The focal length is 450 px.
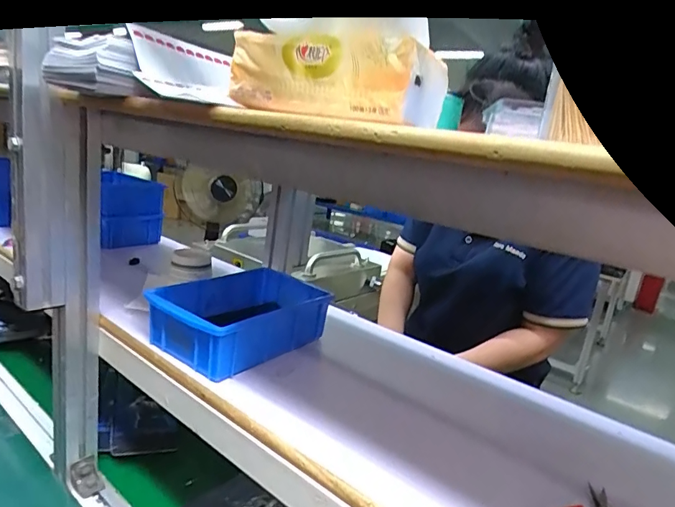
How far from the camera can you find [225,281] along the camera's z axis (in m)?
0.598

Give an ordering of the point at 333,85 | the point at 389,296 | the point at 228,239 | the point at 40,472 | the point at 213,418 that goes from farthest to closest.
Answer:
the point at 228,239
the point at 389,296
the point at 40,472
the point at 213,418
the point at 333,85

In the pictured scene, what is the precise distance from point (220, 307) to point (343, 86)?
1.342 feet

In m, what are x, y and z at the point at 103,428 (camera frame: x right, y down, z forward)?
(-0.349, 0.261, 0.676)

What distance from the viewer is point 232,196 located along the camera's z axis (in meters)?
1.950

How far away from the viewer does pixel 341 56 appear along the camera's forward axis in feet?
0.917

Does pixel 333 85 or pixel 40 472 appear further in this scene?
pixel 40 472

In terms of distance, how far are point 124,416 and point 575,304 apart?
76.6 cm

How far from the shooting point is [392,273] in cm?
100.8

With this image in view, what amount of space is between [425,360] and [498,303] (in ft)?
1.003

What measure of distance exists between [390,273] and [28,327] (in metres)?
0.732

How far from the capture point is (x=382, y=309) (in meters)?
1.028

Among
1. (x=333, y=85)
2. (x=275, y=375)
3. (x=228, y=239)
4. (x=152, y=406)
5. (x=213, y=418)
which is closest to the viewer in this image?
(x=333, y=85)

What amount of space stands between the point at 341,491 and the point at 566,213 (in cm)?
26.0

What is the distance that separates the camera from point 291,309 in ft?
1.699

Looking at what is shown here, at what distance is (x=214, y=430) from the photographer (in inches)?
17.30

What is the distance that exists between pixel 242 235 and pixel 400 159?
1.394 m

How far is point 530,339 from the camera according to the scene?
0.802 meters

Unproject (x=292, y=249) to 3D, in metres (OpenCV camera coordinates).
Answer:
(-0.082, -0.007, 0.832)

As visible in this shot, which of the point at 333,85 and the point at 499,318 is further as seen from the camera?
the point at 499,318

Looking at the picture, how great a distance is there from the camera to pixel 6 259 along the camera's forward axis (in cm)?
77.9

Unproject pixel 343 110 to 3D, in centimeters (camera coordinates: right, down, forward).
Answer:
(0.4, -9.0, 28.4)

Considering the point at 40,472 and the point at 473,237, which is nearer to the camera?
the point at 40,472
